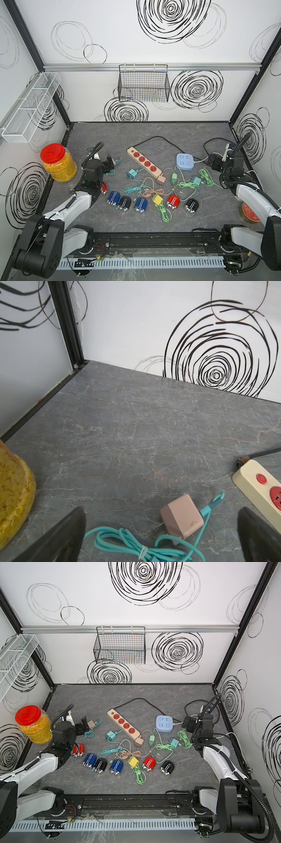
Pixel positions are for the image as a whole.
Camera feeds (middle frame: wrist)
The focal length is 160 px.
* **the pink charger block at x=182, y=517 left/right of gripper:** Right
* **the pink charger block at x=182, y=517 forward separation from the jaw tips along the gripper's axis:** 6.6 centimeters
